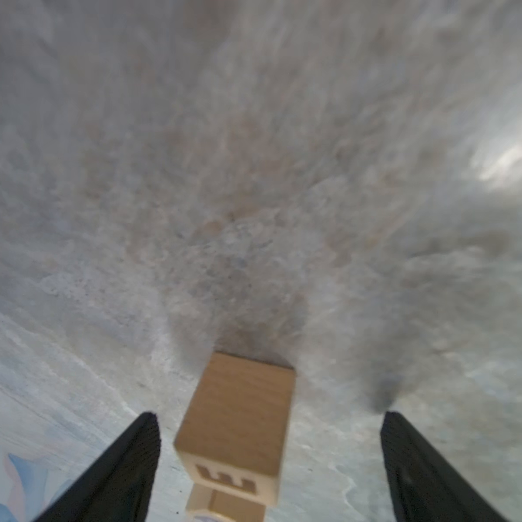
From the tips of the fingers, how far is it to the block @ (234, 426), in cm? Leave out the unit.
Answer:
2
